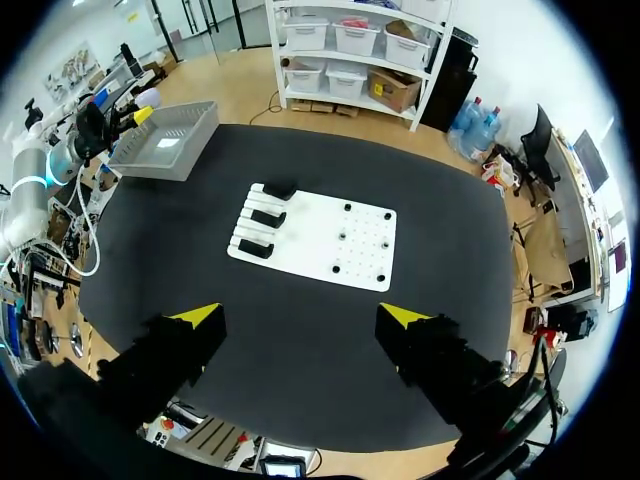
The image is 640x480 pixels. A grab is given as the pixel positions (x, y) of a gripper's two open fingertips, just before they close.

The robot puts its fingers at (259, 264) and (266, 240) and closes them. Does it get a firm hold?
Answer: Yes

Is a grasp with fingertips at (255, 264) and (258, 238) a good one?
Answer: Yes

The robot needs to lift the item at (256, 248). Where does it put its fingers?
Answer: [[255, 263], [262, 240]]

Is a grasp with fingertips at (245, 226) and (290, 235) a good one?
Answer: No

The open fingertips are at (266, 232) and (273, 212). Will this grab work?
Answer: Yes

